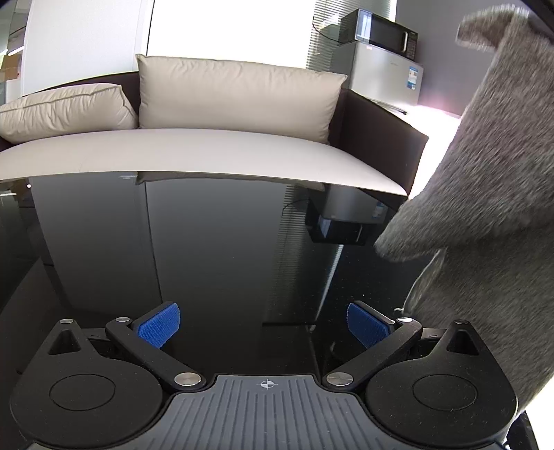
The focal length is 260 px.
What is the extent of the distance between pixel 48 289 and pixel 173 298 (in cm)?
14.0

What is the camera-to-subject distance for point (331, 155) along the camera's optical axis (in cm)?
91.5

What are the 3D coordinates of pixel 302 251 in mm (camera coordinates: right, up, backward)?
(42, -10, -301)

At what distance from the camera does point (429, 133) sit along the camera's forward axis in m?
1.238

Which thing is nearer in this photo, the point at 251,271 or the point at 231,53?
the point at 251,271

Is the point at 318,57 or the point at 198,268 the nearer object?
the point at 198,268

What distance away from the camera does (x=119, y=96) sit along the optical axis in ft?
2.765

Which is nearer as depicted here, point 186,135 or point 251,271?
point 251,271

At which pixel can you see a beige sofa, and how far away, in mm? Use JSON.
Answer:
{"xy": [194, 152], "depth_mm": 691}

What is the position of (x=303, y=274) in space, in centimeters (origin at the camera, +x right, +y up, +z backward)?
(3.8, -3.2, -26.6)

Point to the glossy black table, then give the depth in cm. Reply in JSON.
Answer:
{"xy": [207, 249], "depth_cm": 28.2}

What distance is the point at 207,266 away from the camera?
0.851 feet

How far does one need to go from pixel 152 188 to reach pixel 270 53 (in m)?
1.230

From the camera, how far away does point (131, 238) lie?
0.918 feet

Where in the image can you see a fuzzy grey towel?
(491,180)

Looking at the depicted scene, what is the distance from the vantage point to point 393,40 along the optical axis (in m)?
1.107

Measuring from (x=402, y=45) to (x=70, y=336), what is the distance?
1.895 meters

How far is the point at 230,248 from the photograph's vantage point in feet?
0.948

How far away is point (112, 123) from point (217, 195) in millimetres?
926

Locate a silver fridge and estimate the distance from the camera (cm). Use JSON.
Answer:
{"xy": [384, 74], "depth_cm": 114.5}

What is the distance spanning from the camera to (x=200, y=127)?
1045 millimetres

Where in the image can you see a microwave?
(384, 31)
